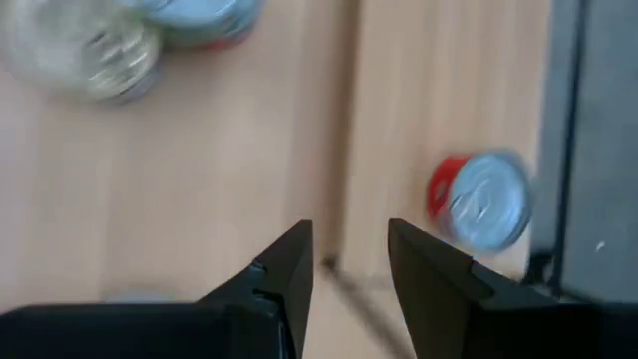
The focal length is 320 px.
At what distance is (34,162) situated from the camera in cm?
23.8

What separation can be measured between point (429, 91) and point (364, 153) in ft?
0.262

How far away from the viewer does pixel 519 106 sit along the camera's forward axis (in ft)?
0.998

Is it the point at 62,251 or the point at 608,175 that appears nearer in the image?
the point at 62,251

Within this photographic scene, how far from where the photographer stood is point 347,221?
0.866 ft

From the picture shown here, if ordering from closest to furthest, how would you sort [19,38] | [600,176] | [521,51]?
[19,38]
[521,51]
[600,176]

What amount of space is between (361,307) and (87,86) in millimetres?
292

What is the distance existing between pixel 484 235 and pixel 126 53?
0.975ft

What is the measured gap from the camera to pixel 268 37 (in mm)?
282

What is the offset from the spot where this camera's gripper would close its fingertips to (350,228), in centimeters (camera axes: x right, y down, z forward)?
(1.7, 2.2, 15.5)

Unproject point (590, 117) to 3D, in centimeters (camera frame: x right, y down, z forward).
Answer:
(133.1, -29.6, 155.8)

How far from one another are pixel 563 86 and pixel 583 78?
133 millimetres

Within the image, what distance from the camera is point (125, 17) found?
0.698ft

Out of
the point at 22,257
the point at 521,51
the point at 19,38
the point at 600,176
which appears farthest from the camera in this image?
the point at 600,176

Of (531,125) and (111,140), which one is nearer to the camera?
(111,140)

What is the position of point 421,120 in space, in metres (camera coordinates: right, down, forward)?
(0.090, -0.050, 0.277)

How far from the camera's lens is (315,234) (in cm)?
30.3

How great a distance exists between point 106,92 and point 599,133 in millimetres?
2056

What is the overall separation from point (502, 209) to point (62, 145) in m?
0.349

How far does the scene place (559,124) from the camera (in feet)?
4.944

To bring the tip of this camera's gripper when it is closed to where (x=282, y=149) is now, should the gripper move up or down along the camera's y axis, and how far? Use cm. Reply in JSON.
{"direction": "up", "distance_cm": 4.5}

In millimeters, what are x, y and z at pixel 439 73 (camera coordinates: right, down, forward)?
(106, -91, 279)

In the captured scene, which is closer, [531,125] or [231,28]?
[231,28]

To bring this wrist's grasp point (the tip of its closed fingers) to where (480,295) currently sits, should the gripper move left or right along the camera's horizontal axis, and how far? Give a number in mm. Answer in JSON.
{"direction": "right", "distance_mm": 20}

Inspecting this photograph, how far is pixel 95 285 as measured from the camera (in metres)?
0.254

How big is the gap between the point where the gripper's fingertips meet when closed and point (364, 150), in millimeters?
163

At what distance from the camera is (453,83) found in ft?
0.930
